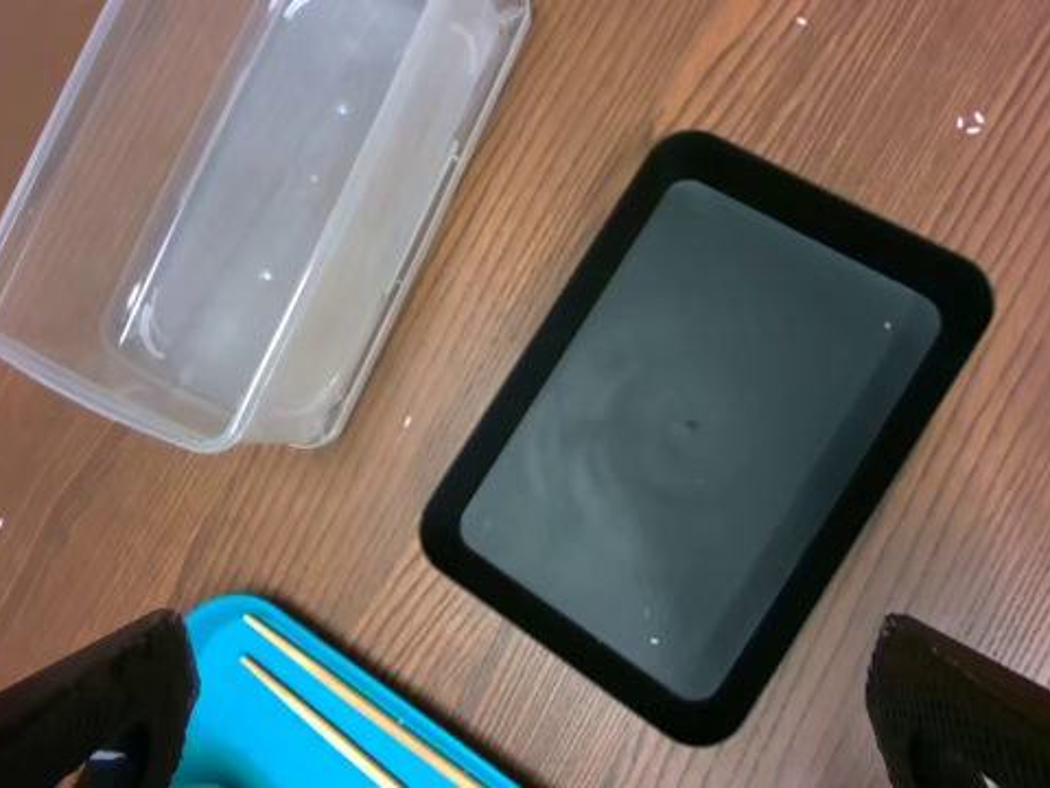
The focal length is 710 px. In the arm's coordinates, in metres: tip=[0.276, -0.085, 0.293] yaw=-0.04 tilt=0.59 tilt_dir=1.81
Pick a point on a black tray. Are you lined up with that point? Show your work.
Black tray: at (668, 511)
Where the gripper would land: (627, 529)
Error right in the image ≈ 0.022 m
Error up in the image ≈ 0.010 m
Image right, in the arm's axes = (cos(yaw), sin(yaw)) = (cos(-0.04), sin(-0.04)) = (0.999, -0.040)
Image up, in the arm's axes = (-sin(yaw), cos(yaw)) = (0.040, 0.999)
Move = error right * image right + error up * image up = 0.022 * (0.999, -0.040) + 0.010 * (0.040, 0.999) = (0.022, 0.009) m
New position = tip + move = (0.276, -0.085) + (0.022, 0.009) = (0.298, -0.076) m
Distance to move = sqrt(0.022^2 + 0.009^2) = 0.024 m
Lined up (within 0.02 m)? 0.024 >= 0.02, so no
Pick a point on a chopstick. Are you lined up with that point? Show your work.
Chopstick: at (362, 703)
Where the gripper would land: (627, 529)
Error right in the image ≈ -0.148 m
Error up in the image ≈ -0.100 m
Image right, in the arm's axes = (cos(yaw), sin(yaw)) = (cos(-0.04), sin(-0.04)) = (0.999, -0.040)
Image up, in the arm's axes = (-sin(yaw), cos(yaw)) = (0.040, 0.999)
Move = error right * image right + error up * image up = -0.148 * (0.999, -0.040) + (-0.100) * (0.040, 0.999) = (-0.152, -0.094) m
New position = tip + move = (0.276, -0.085) + (-0.152, -0.094) = (0.124, -0.179) m
Distance to move = sqrt((-0.152)^2 + (-0.094)^2) = 0.179 m
Lined up (within 0.02 m)? 0.179 >= 0.02, so no
